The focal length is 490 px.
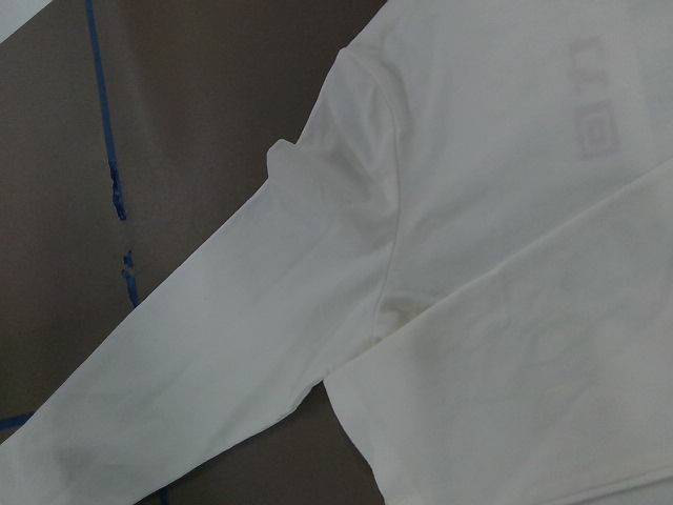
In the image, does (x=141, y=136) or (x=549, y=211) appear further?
(x=141, y=136)

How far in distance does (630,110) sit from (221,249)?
27.9cm

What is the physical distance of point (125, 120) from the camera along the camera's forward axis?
1.415ft

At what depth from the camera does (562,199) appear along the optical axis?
0.868ft

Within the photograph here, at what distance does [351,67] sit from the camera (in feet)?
1.090

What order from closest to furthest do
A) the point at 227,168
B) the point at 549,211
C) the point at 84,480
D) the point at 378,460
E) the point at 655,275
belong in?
the point at 655,275 < the point at 549,211 < the point at 378,460 < the point at 227,168 < the point at 84,480

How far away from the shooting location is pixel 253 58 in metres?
0.371

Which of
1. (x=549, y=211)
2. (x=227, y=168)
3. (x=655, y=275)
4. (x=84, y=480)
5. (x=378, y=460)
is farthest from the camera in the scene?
(x=84, y=480)

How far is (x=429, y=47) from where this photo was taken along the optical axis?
12.12 inches

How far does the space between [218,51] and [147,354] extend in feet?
0.825

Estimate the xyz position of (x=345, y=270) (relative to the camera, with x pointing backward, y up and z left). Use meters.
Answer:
(-0.323, -0.013, -0.005)

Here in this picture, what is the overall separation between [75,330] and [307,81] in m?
0.305

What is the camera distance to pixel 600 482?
9.68 inches

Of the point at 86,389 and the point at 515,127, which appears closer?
the point at 515,127

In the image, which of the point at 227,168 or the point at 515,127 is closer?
the point at 515,127

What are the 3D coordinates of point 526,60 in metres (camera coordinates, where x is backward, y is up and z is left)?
(-0.280, 0.110, -0.109)

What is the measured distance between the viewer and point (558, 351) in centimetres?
25.9

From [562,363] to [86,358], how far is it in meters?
0.385

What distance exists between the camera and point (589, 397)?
0.823 ft

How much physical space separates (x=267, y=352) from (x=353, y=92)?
191mm

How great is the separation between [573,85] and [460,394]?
184 mm

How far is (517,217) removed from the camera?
275mm

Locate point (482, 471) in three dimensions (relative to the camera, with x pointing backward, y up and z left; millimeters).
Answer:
(-271, -123, -81)
